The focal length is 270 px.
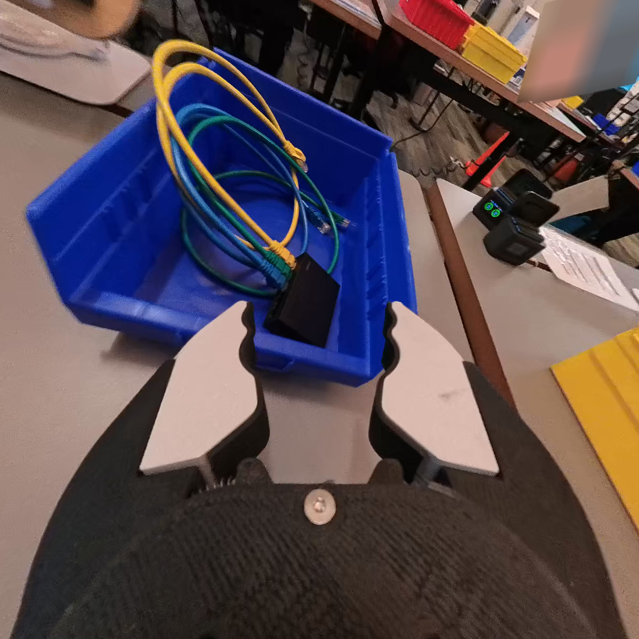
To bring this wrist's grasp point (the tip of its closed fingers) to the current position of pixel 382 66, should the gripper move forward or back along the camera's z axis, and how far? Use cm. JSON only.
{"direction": "forward", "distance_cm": 126.3}

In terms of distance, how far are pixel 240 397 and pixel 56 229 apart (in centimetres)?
14.1

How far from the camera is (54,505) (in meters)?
0.15

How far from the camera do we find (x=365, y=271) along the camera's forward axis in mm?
264

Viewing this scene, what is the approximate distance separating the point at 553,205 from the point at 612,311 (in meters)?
0.28

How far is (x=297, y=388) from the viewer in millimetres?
233

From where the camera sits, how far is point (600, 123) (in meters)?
3.49

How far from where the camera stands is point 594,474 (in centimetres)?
28.9

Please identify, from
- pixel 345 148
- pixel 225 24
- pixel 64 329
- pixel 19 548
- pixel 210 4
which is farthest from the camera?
pixel 225 24

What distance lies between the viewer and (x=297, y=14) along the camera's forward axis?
1136 millimetres

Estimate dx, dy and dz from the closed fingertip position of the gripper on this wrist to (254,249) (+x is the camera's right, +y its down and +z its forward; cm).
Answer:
(-5.9, -5.5, 9.9)

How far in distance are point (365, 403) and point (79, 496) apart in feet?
0.72

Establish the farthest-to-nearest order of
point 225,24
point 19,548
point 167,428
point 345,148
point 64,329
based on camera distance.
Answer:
1. point 225,24
2. point 345,148
3. point 64,329
4. point 19,548
5. point 167,428

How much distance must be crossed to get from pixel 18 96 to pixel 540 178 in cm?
519.4

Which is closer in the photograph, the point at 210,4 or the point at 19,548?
the point at 19,548

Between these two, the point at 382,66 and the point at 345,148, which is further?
the point at 382,66

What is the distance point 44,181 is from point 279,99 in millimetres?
243

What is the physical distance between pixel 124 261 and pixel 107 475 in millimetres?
184

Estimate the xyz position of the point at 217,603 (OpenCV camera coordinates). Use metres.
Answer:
(-0.015, 0.042, 0.039)

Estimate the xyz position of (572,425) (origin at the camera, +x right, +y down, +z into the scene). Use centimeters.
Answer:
(29.9, 12.5, 31.7)

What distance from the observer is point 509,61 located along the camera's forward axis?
3.982ft

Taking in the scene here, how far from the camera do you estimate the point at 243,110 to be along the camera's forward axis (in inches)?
11.80

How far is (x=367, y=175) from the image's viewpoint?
353 mm

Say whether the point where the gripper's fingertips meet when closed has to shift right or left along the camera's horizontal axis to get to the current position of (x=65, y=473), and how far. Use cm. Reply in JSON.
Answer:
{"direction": "left", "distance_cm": 14.8}

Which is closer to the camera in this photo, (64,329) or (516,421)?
(516,421)

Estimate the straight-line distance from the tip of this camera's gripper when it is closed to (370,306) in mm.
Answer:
104

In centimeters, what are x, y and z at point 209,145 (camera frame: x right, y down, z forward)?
(-11.9, -18.9, 29.0)
